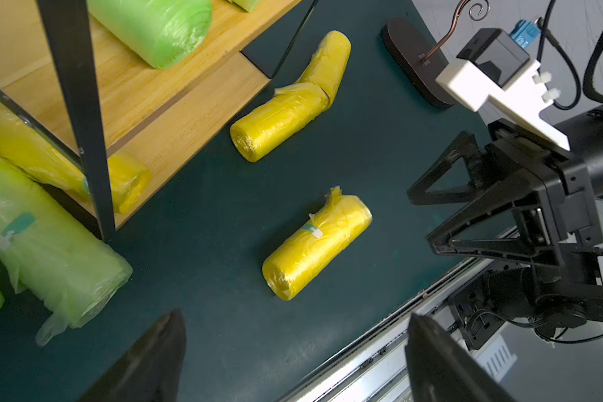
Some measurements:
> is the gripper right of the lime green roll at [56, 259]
yep
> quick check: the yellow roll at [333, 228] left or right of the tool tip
right
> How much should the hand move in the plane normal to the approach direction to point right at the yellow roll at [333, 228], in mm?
right: 41 millimetres / down: 128 millimetres
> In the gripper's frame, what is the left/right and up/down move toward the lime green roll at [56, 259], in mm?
left: 178 millimetres / down: 73 millimetres
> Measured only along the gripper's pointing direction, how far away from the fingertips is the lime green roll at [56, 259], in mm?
~106 millimetres
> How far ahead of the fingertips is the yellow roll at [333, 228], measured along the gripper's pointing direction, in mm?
~209 millimetres
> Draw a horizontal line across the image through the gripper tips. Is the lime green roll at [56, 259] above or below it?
above
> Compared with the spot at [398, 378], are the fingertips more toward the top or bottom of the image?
top
